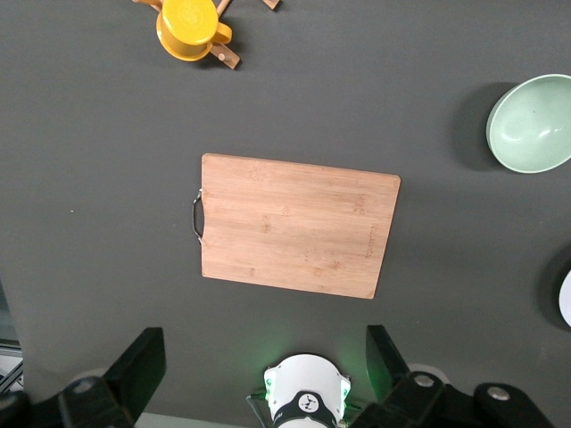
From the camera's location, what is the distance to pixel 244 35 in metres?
0.516

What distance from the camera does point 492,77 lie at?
19.98 inches

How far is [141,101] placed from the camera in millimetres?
564

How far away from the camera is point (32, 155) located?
2.018ft

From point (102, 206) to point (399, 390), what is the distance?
2.178ft

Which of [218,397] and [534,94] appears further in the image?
[218,397]

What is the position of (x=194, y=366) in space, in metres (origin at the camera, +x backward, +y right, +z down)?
(-0.769, -0.208, 0.331)

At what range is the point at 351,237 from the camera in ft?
1.996

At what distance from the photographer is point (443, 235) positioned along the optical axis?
1.988 ft

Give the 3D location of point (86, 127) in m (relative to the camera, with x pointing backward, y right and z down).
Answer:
(-0.588, -0.345, -0.155)

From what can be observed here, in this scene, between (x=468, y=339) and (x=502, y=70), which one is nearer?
(x=502, y=70)

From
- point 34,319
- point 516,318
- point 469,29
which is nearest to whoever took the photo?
point 469,29

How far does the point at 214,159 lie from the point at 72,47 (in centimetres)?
28.0

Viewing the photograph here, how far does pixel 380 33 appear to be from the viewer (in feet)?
1.638

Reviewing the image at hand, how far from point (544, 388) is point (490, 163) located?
508 mm

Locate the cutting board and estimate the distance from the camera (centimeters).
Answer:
[294,236], 61.8 centimeters

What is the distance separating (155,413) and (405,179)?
0.796 metres

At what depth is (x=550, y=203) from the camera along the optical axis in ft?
1.868
